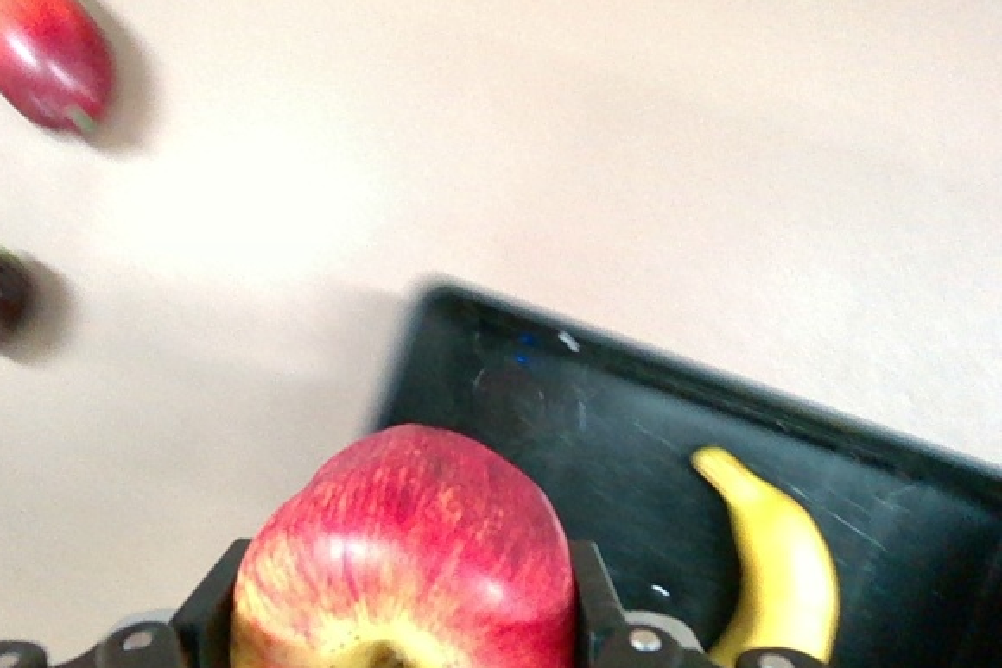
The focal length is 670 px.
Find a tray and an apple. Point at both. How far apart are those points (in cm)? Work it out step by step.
Tray: at (600, 415), depth: about 35.8 cm
Apple: at (405, 615), depth: about 11.3 cm
Difference in the image plane: about 8.6 cm
Depth difference = 35.8 - 11.3 = 24.5 cm
Distance = sqrt(difference in the image plane^2 + depth difference^2) = sqrt(8.6^2 + 24.5^2) = 26.0 cm
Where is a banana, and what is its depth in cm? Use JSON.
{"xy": [788, 604], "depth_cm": 31.1}
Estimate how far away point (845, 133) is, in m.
0.343
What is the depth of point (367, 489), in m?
0.123
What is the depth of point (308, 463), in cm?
38.1
